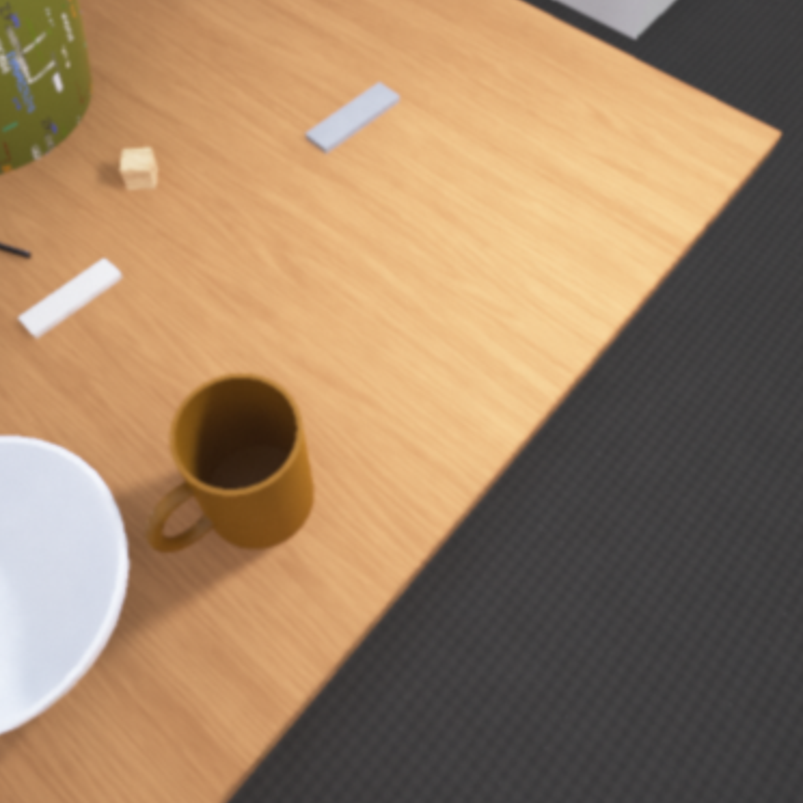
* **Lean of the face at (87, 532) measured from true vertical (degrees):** 44 degrees
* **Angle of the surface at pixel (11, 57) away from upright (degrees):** 6 degrees
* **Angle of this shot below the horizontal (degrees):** 63 degrees
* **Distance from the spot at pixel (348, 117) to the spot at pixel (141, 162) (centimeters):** 18.8 centimeters
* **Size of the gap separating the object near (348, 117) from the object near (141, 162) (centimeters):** 13.4 centimeters
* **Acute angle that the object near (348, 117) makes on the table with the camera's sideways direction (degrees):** 46 degrees
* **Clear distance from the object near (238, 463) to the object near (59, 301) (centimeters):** 17.8 centimeters
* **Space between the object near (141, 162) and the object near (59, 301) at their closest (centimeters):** 7.8 centimeters
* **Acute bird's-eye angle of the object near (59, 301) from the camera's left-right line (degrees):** 46 degrees
